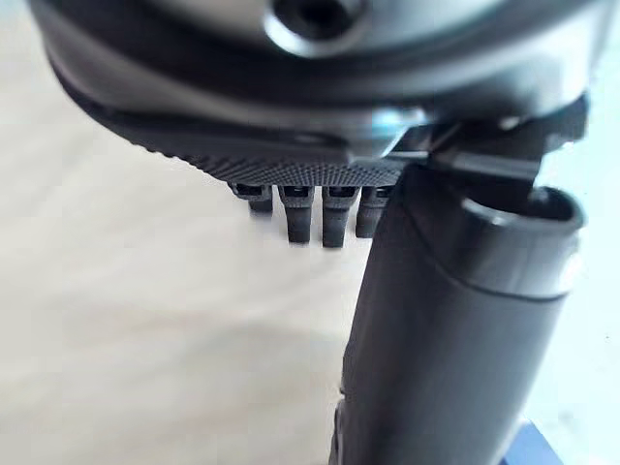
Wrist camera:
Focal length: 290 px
- The surface at (361, 418) is how far from the camera, in inches? Digits only.
= 2.6
- What depth would a depth sensor at the camera report for the surface at (192, 161), in inches? Digits only.
= 2.5
- If you stretched a string from the surface at (306, 200) straight to the surface at (294, 272), how long would it be, in inches? Digits only.
= 2.7
- Give me the range from the camera to the surface at (350, 426). (Unit: inches) Digits only.
= 2.8
